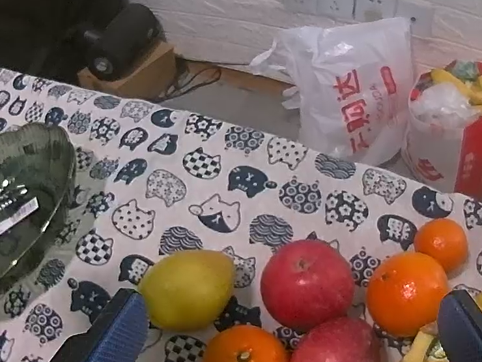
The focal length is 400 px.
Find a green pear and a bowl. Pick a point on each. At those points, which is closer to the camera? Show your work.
Green pear: at (186, 289), depth ≈ 27.3 cm
Bowl: at (2, 206), depth ≈ 39.2 cm
Comparison: 27.3 < 39.2
Closer to the camera: green pear
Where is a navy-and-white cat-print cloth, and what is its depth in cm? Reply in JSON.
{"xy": [165, 180], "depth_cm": 37.8}
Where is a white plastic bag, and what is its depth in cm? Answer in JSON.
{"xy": [352, 74], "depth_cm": 73.8}
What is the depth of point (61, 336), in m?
0.281
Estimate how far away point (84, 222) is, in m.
0.352
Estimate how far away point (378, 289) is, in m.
0.292
